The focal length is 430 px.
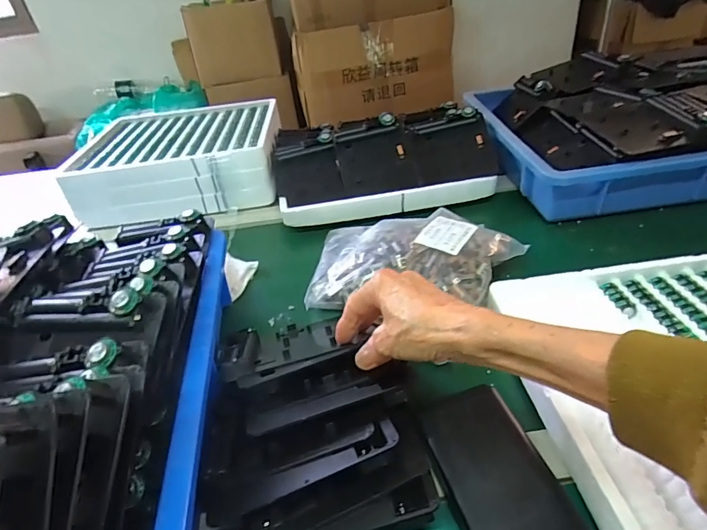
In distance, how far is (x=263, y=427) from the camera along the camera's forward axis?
0.313 metres

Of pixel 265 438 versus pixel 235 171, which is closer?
pixel 265 438

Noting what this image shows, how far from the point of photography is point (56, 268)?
0.420 m

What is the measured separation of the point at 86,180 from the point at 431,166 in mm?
541

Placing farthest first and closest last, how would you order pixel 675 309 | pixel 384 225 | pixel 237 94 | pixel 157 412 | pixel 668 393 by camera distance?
pixel 237 94 → pixel 384 225 → pixel 675 309 → pixel 157 412 → pixel 668 393

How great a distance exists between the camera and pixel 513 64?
1.977m

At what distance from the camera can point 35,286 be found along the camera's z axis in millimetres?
386

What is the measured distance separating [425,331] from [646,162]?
0.485 metres

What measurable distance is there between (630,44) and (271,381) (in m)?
2.215

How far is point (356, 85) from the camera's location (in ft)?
5.962

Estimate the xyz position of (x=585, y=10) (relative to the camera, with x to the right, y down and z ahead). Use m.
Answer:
(1.083, -1.188, 2.018)

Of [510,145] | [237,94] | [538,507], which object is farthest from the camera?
[237,94]

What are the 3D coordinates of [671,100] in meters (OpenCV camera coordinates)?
(0.446, -0.231, 0.606)

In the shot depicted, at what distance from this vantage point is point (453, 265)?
0.455 m

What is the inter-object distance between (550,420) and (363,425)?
0.147m

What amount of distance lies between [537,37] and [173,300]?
2108 millimetres

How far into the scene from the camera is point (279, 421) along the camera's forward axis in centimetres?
31.7

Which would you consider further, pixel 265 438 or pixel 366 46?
pixel 366 46

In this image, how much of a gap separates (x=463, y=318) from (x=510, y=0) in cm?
202.8

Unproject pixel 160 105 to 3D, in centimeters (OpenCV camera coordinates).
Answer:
(-91.0, -74.8, 205.1)

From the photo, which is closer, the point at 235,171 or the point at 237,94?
the point at 235,171

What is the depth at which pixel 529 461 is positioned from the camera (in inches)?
12.09

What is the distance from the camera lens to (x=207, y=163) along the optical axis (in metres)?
0.667
